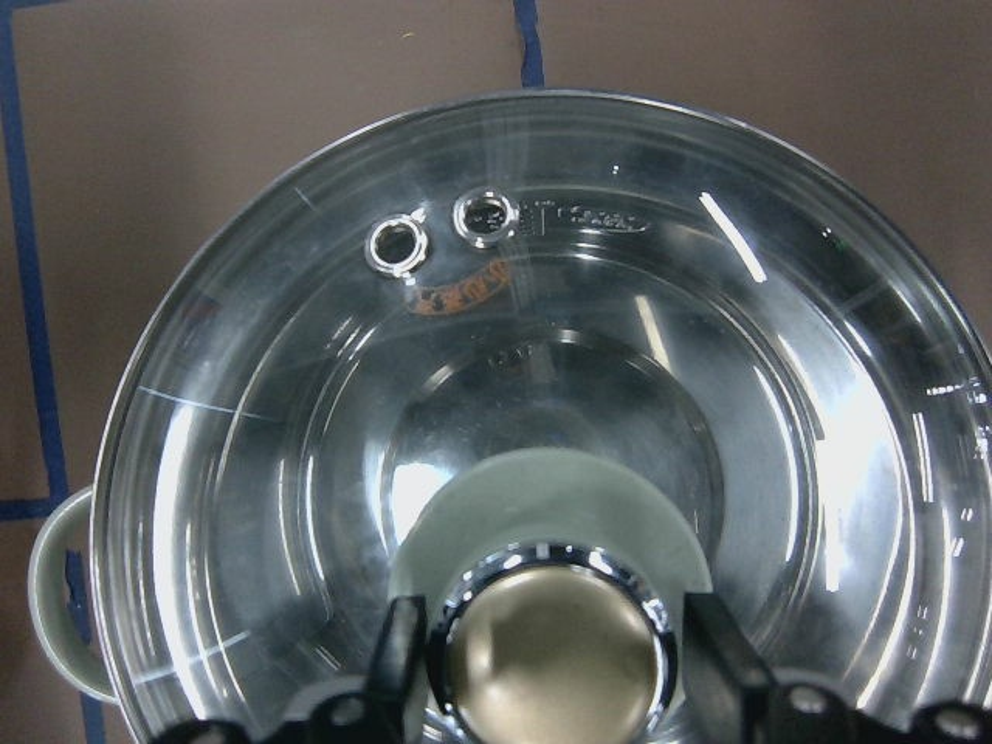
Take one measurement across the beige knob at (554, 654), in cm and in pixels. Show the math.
Actual size ≈ 3.8 cm
Endpoints: (448, 654), (656, 654)
Size in pixels = 656 − 448 = 208 px
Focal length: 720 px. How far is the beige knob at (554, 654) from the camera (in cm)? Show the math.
Depth = focal length × actual size / size in pixels = 720 × 3.8 / 208 = 13.2 cm
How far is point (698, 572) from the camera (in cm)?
15.3
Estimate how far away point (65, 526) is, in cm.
21.3
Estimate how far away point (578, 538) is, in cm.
13.6
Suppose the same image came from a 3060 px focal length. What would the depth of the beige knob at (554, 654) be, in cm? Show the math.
Depth = focal length × actual size / size in pixels = 3060 × 3.8 / 208 = 55.9 cm
